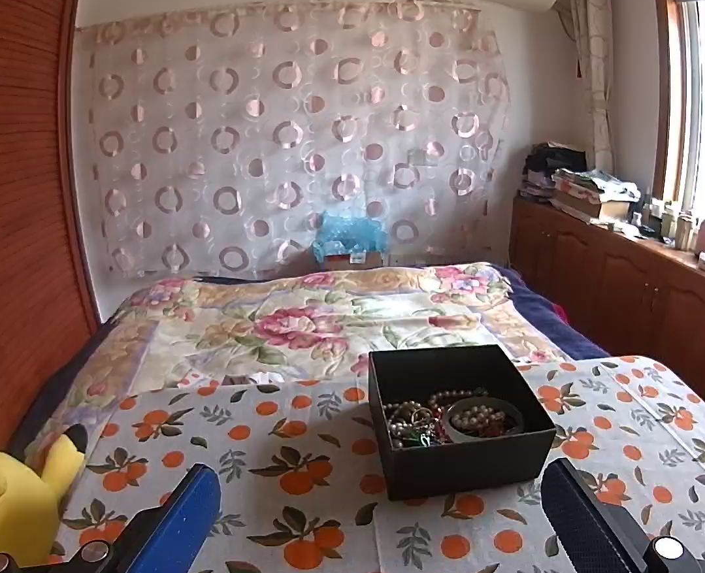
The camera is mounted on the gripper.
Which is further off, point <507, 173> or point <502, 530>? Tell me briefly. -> Seen from the camera, of point <507, 173> and point <502, 530> the further one is point <507, 173>.
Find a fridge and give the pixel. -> I don't see any fridge in this image.
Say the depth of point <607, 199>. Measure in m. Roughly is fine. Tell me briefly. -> In this image, the depth of point <607, 199> is roughly 1.5 m.
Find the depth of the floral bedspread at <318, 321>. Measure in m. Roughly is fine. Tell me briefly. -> The floral bedspread at <318, 321> appears at a camera distance of 1.2 m.
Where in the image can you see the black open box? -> <470, 473>
